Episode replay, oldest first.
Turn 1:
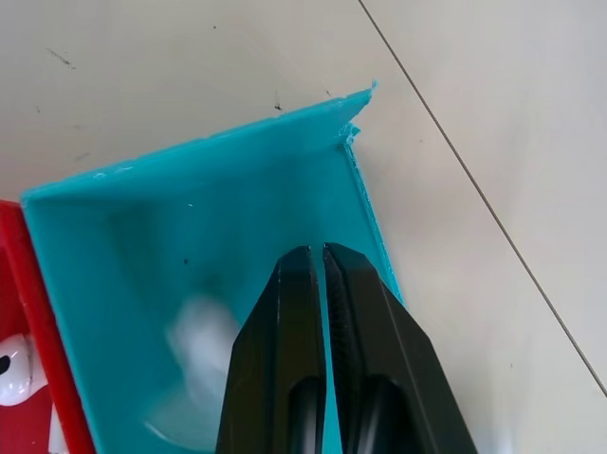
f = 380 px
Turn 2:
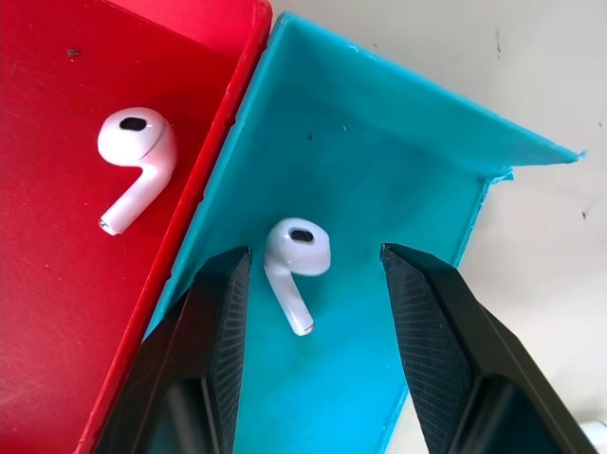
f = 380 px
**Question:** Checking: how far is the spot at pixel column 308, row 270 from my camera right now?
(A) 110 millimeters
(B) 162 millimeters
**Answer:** (A)

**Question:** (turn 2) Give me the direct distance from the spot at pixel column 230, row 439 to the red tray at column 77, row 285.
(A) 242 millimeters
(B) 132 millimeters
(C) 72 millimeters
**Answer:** (C)

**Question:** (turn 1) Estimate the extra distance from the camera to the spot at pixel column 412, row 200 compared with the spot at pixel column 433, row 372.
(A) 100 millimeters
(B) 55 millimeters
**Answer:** (A)

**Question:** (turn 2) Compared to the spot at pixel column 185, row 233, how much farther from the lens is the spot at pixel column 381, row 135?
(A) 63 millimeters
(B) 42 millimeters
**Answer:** (B)

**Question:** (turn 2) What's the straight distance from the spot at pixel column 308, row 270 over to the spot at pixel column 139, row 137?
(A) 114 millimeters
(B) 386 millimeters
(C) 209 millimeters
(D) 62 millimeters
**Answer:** (D)

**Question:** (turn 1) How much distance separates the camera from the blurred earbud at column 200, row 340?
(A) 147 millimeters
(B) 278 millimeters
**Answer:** (A)

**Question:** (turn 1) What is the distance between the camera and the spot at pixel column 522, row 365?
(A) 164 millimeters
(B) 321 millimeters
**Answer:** (A)

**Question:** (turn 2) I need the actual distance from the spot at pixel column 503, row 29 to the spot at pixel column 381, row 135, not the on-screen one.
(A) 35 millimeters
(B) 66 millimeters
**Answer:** (B)

